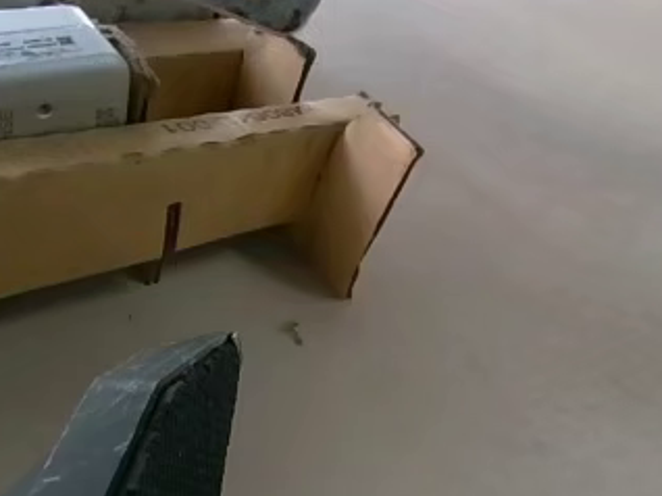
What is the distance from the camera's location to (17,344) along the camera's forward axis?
17.3 cm

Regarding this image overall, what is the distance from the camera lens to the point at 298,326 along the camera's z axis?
202 millimetres

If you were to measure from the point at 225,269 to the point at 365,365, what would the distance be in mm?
43

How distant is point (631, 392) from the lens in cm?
21.8

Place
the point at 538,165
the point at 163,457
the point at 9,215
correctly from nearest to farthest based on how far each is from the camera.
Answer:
the point at 163,457 → the point at 9,215 → the point at 538,165

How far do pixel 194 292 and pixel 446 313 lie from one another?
0.222ft

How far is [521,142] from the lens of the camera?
0.321m

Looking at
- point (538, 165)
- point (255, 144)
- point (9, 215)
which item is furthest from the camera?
point (538, 165)

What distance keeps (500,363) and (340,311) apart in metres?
0.044

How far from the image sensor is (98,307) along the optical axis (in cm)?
18.8

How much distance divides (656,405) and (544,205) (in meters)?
0.092

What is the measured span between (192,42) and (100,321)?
8.7 centimetres

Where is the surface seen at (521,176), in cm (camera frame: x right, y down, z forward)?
(7.0, -2.6, 30.0)

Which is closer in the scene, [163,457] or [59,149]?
[163,457]

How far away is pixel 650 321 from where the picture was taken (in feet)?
0.814

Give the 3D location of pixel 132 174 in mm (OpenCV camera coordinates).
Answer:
(-42, -16, 184)

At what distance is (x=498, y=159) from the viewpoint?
303 mm

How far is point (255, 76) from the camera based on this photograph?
23.3 centimetres

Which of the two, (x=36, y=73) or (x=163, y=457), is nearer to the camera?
(x=163, y=457)

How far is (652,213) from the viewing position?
307 millimetres

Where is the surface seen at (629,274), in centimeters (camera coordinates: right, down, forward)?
(10.0, 0.9, 26.7)

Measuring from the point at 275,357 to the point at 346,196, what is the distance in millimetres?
47

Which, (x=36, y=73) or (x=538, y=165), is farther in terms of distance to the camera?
(x=538, y=165)
